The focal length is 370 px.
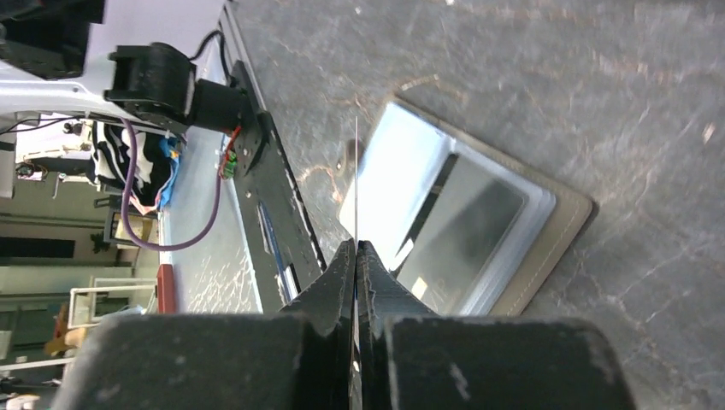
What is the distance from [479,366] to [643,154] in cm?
15.4

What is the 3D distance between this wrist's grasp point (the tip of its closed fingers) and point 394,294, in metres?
0.06

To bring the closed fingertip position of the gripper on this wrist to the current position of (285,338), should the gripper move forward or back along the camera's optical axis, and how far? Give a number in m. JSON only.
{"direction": "back", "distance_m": 0.117}

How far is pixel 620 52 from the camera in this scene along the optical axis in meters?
0.15

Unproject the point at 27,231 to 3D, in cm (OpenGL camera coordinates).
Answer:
(-400.6, -30.9, -440.8)

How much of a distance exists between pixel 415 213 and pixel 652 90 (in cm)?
12.3

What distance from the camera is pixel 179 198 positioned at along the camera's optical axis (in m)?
0.79

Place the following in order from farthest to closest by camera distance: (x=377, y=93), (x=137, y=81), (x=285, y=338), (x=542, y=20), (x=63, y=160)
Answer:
(x=63, y=160) > (x=137, y=81) > (x=377, y=93) > (x=542, y=20) > (x=285, y=338)

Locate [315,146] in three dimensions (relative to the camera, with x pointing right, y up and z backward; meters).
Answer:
(-0.043, 0.057, -0.350)

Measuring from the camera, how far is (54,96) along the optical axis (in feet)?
1.37

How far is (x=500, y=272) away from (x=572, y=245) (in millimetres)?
33

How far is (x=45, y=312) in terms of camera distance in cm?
447.7

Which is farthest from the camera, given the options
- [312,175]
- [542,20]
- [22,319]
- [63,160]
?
[22,319]

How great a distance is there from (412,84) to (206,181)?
0.48m

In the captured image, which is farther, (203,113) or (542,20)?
(203,113)

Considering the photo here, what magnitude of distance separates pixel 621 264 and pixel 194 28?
775mm

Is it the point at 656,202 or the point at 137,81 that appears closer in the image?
the point at 656,202

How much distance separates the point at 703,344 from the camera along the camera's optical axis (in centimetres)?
12.4

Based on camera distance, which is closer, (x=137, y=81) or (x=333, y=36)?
(x=333, y=36)

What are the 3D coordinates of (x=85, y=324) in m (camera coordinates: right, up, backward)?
(-3.074, -1.320, -4.095)

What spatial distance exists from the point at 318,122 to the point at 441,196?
185 mm

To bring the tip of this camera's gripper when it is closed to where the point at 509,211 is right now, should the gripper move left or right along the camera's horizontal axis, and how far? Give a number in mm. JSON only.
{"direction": "right", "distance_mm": 71}

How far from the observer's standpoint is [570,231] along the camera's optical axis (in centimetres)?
16.1

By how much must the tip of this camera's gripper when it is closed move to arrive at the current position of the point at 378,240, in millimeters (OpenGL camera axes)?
(13, -6, -96)

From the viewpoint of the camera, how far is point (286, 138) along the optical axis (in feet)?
1.32

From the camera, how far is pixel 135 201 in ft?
2.95

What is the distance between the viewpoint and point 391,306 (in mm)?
81
